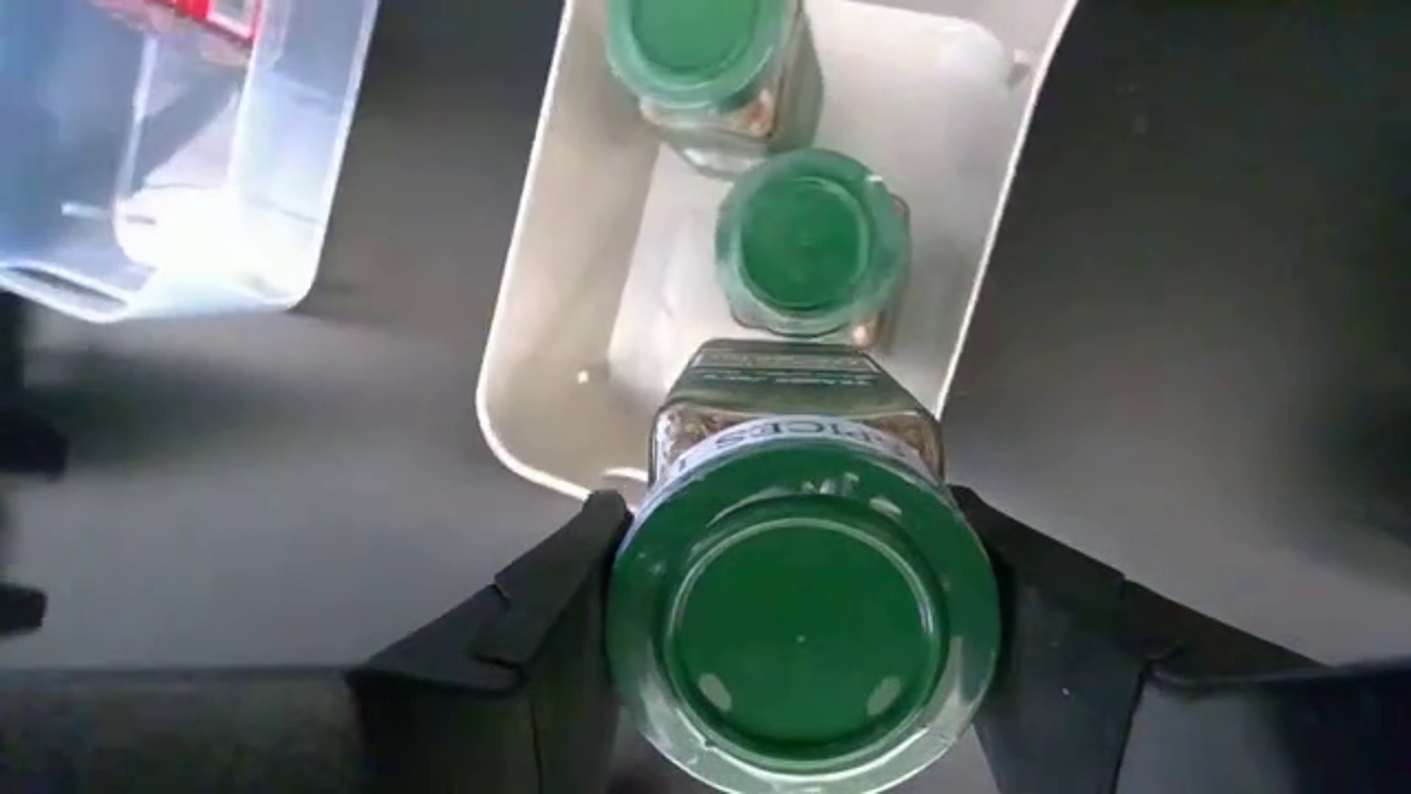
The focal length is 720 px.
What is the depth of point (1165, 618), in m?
0.07
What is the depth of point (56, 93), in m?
0.35
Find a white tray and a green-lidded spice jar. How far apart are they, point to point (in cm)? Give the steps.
White tray: at (609, 307), depth ≈ 28.2 cm
Green-lidded spice jar: at (805, 598), depth ≈ 7.8 cm
Difference in the image plane ≈ 7.8 cm
Depth difference = 28.2 - 7.8 = 20.4 cm
Straight-line distance = √(difference in the image plane² + depth difference²) = √(7.8² + 20.4²) = 21.8 cm
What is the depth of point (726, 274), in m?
0.17
